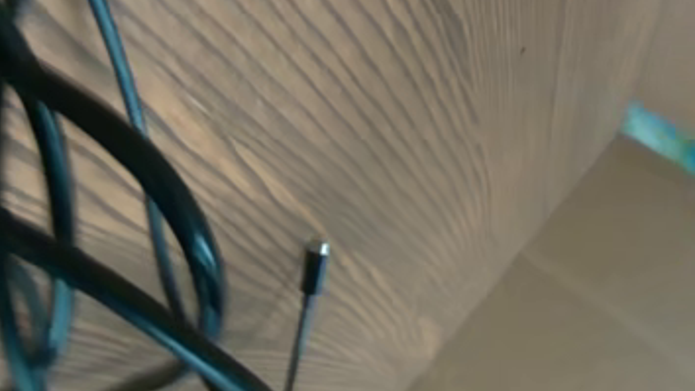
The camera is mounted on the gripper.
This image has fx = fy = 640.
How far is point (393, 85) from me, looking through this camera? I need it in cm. 30.9
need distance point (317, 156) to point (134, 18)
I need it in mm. 133
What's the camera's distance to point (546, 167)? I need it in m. 0.693
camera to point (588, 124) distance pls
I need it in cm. 71.7
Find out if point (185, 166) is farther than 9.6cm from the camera yes
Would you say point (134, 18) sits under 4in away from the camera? no
